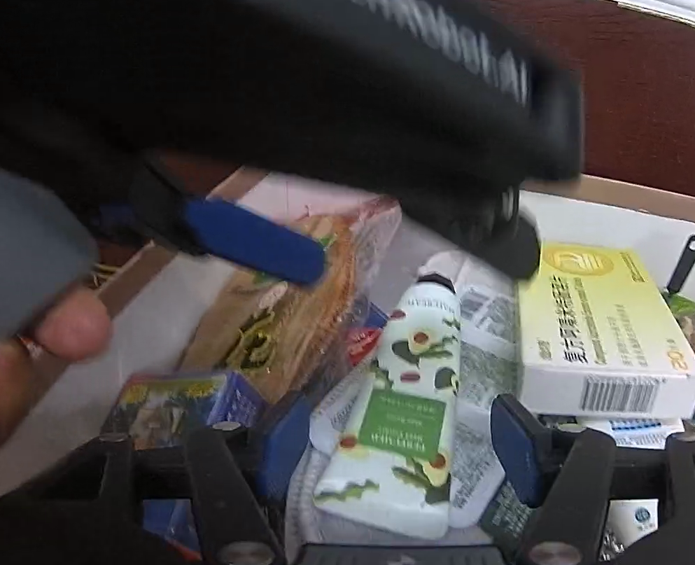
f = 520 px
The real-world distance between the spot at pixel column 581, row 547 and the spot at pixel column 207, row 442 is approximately 6.6 centimetres.
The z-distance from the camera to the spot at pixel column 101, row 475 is 8.0 centimetres.
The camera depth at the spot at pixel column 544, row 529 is 6.1 centimetres.
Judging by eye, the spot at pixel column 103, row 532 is 5.9 centimetres from the camera.
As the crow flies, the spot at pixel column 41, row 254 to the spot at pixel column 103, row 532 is 4.2 centimetres.
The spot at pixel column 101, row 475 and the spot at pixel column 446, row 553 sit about 6.0 centimetres from each other.
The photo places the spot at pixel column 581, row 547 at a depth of 5.6 centimetres.
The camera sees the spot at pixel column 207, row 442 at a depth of 9.2 centimetres.
